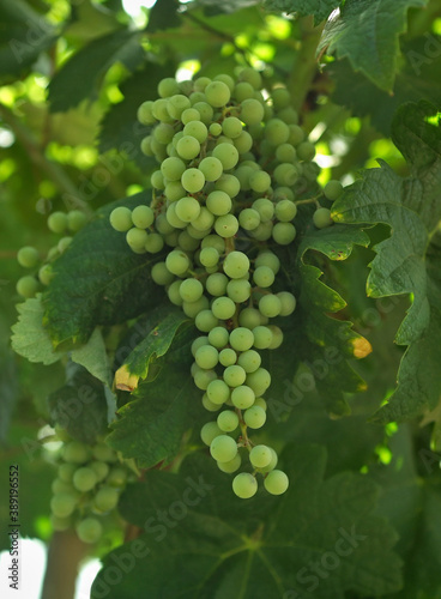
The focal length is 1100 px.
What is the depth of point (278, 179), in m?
0.543
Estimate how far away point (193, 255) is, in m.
0.530
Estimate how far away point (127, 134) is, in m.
0.686
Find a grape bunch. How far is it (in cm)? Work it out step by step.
Location: (225, 241)
Opposite edges: (218, 76), (240, 496)
Size in the image = √((240 - 218)² + (496 - 76)²) = 421 px
True size ≈ 19.7 cm
Depth = focal length × true size / size in the image = 1100 × 19.7 / 421 = 51.5 cm
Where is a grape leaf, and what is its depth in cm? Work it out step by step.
Location: (319, 322)
Opposite edges: (312, 210), (328, 409)
Size in the image = √((328 - 312)² + (409 - 210)²) = 200 px
True size ≈ 9.3 cm
Depth = focal length × true size / size in the image = 1100 × 9.3 / 200 = 51.1 cm
